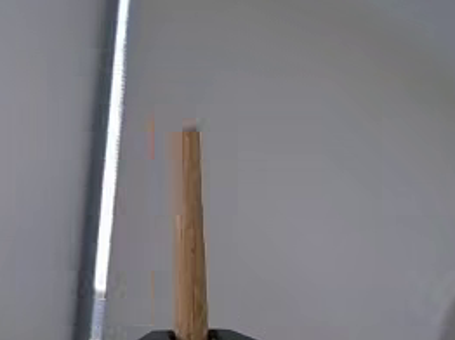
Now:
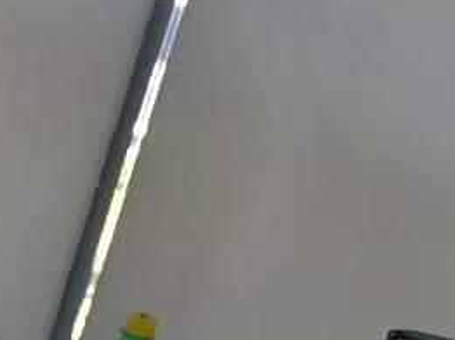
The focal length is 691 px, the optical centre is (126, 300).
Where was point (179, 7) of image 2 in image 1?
[96, 306]
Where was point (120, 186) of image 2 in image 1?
out of view
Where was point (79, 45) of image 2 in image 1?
out of view
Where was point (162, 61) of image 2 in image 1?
out of view
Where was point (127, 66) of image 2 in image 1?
out of view
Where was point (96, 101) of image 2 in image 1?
out of view
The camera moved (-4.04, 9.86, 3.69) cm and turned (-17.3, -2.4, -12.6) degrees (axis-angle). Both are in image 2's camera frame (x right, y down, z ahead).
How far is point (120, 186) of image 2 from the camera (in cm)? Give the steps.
Match in image 1: out of view, so can't triangulate
Depth: about 96.0 cm
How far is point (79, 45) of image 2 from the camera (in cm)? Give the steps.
Match in image 1: out of view, so can't triangulate
Depth: about 84.6 cm
